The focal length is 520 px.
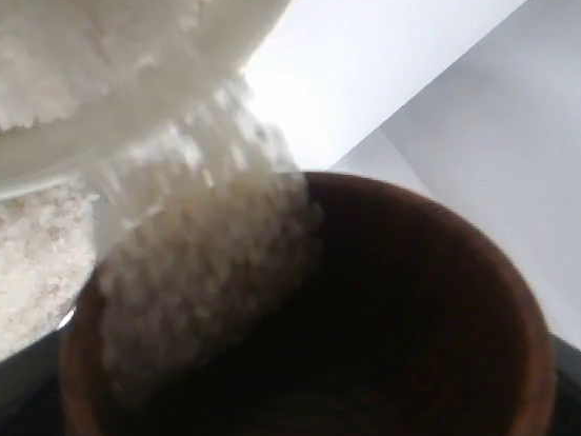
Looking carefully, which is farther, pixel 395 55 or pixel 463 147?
pixel 463 147

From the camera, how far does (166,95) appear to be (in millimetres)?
152

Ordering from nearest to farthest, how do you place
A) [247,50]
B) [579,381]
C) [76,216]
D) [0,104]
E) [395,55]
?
1. [579,381]
2. [0,104]
3. [247,50]
4. [76,216]
5. [395,55]

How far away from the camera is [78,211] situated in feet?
0.610

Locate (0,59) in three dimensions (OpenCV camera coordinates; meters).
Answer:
(-0.063, -0.034, 0.114)

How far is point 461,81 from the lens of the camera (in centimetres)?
56.9

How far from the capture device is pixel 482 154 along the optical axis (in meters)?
0.546

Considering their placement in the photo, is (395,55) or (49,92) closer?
(49,92)

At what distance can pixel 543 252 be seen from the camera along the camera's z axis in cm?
51.0

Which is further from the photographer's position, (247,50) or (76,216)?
(76,216)

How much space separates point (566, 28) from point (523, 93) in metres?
0.083

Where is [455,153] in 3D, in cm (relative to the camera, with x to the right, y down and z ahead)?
(17.5, -6.9, 55.2)

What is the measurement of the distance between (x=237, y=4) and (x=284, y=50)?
0.131m

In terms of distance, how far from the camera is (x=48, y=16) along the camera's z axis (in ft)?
0.369

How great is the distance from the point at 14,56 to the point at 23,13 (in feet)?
0.037

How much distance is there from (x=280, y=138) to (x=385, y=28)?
0.319 ft

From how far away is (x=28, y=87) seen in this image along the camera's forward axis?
12.6cm

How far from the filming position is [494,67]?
56.4 cm

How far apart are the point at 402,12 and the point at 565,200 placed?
0.300m

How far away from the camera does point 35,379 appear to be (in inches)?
2.97

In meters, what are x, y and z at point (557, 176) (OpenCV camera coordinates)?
(0.269, -0.042, 0.525)

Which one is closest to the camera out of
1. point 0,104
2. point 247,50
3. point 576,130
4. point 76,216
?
point 0,104

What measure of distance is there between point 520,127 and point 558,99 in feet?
0.156
